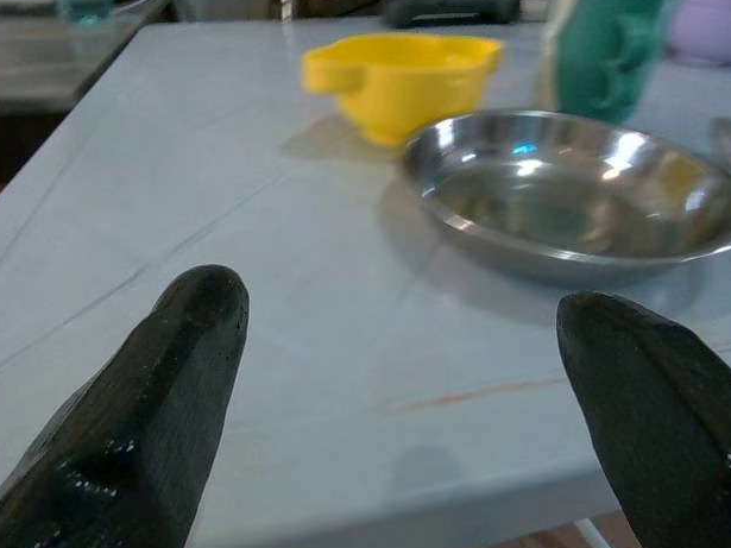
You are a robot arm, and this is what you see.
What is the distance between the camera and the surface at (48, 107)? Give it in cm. 44 cm.
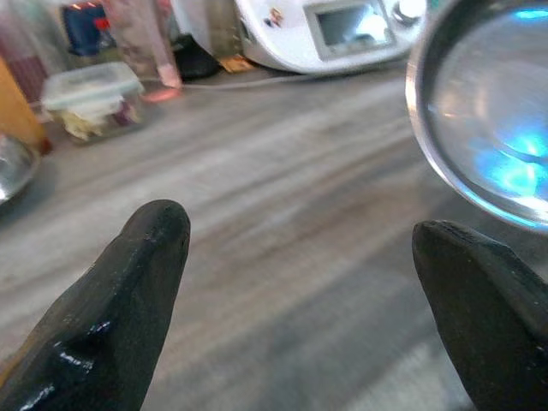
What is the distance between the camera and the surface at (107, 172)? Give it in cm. 35 cm.
